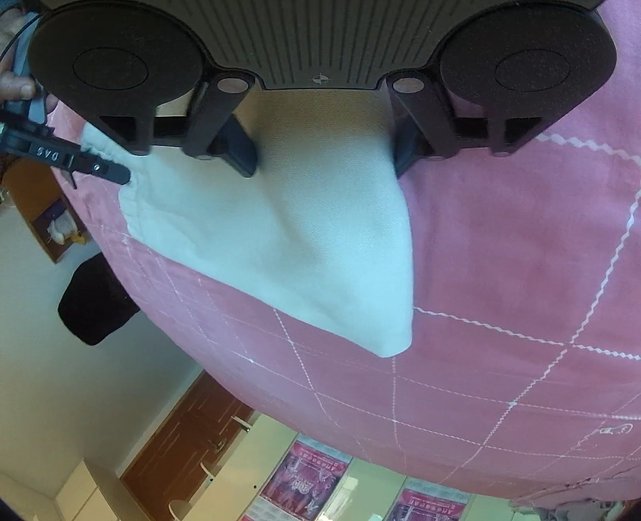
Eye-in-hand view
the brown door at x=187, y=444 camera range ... 216 centimetres
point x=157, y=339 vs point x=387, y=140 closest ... point x=387, y=140
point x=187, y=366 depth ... 276 centimetres
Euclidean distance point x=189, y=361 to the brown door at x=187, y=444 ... 91 centimetres
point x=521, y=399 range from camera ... 23 centimetres
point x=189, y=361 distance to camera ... 279 centimetres
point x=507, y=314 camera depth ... 18 centimetres
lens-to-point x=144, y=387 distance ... 234 centimetres
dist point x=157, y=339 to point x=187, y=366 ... 50 centimetres
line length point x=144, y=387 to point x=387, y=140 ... 318 centimetres
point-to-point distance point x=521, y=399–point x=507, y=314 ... 15 centimetres
